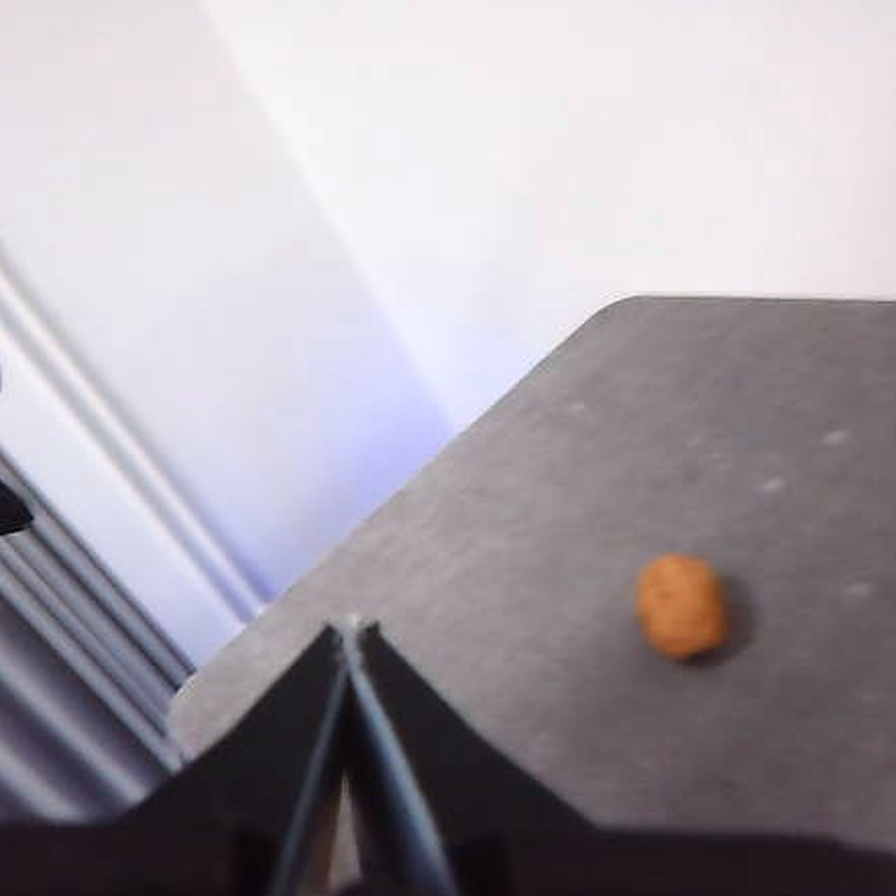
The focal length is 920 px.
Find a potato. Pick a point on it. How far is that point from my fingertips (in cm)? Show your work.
Where the fingertips would meet: at (355, 644), depth ≈ 13.4 cm
Potato: at (683, 603), depth ≈ 64.9 cm
Forward = object depth − fingertip depth = 64.9 − 13.4 = 51.5 cm
Right of the fingertips ≈ 23.1 cm
Down from the fingertips ≈ 7.1 cm
Distance = √(forward² + right² + down²) = √(51.5² + 23.1² + 7.1²) = 56.9 cm
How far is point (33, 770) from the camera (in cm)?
160.5
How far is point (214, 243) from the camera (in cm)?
150.8
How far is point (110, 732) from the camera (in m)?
1.65
